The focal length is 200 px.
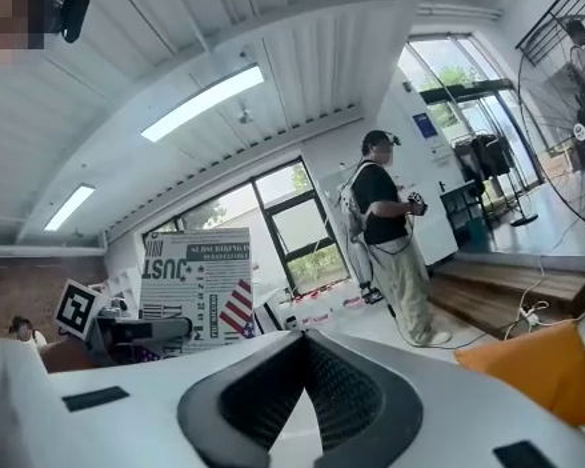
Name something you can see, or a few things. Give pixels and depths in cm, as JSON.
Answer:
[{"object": "book", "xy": [199, 280], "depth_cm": 27.4}]

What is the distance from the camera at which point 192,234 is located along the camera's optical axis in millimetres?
299

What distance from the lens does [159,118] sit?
144.4 cm

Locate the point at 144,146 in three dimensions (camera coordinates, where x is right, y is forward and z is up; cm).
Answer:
(-182.2, 206.6, 106.4)

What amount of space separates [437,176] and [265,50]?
9.648 ft

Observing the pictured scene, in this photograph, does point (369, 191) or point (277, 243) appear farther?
point (277, 243)

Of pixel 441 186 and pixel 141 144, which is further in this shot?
pixel 441 186

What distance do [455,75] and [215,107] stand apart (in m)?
4.984

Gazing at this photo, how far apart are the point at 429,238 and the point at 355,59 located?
7.827 ft

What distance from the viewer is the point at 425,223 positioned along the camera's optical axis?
223.4 cm

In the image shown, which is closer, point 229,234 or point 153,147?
point 229,234

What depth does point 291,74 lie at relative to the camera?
190.1cm

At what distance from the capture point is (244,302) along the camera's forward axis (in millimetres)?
280

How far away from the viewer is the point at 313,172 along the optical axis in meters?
3.097

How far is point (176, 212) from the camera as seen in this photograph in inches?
142.29

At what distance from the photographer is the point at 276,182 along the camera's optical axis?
136.01 inches

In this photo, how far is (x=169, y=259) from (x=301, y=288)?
3.138 metres

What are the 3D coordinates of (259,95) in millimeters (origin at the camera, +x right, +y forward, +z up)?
(-409, 2083, 1622)
